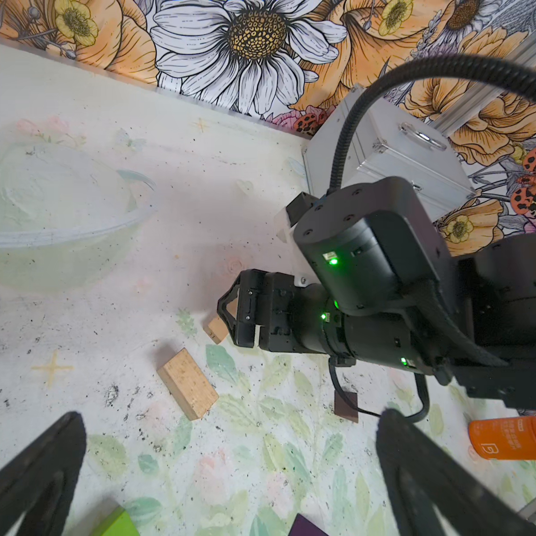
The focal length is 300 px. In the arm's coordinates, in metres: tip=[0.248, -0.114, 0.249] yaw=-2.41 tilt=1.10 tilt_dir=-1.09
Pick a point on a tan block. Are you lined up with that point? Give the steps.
Tan block: at (182, 376)
Spot straight below the gripper: (117, 458)
Offset right in the picture ~ 0.047 m
Offset up in the picture ~ 0.064 m
Picture right, in the arm's axes = (cos(yaw), sin(yaw)) = (cos(-2.41), sin(-2.41)) = (-0.744, -0.668)
Picture up, in the arm's axes = (-sin(yaw), cos(yaw)) = (0.668, -0.744)
Move = offset right * picture right + offset up * picture up = 0.047 * (-0.744, -0.668) + 0.064 * (0.668, -0.744) = (0.008, -0.079) m
Goal = tip + move = (0.248, -0.114) + (0.008, -0.079) = (0.256, -0.193) m
Distance to move = sqrt(0.008**2 + (-0.079)**2) = 0.079 m
Lined up (within 0.02 m)? 0.079 >= 0.02, so no
